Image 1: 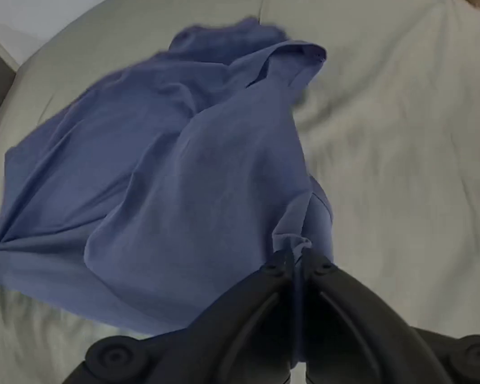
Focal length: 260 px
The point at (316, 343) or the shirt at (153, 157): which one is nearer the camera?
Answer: The point at (316, 343).
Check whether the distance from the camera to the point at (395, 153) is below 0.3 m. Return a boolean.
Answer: True
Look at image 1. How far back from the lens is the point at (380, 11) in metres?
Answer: 0.260 m.
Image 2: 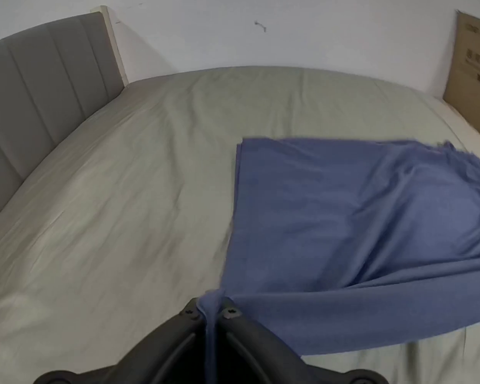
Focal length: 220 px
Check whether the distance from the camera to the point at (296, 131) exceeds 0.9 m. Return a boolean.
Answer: False
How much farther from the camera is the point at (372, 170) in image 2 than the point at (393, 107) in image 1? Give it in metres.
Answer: 0.066 m.
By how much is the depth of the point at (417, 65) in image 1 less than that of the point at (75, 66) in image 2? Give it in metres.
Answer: 0.255 m.
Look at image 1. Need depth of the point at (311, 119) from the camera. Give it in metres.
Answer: 0.236 m.
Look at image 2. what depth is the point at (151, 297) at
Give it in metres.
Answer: 0.178 m.
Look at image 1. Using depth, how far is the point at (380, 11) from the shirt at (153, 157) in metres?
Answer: 0.357 m.
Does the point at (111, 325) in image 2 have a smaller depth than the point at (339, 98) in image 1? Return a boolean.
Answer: True
